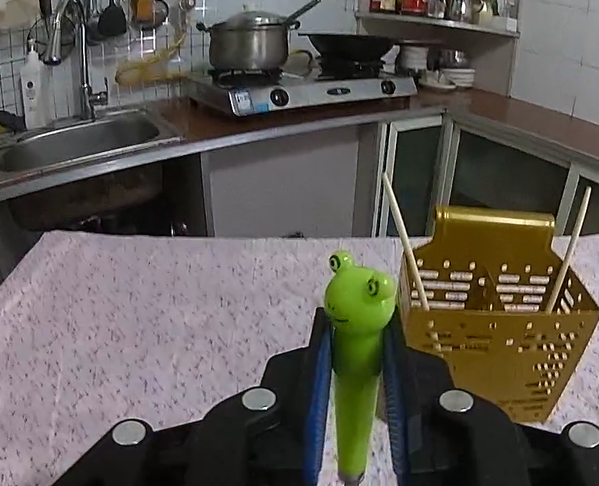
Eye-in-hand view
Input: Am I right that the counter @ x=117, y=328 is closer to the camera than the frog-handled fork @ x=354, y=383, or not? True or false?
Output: false
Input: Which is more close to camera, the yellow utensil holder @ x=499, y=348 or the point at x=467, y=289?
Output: the yellow utensil holder @ x=499, y=348
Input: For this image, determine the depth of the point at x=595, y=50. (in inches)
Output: around 50.0 in
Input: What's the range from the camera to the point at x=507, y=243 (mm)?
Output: around 310 mm
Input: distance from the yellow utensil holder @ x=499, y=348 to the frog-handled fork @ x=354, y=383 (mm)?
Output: around 203 mm
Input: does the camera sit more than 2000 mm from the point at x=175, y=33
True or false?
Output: false
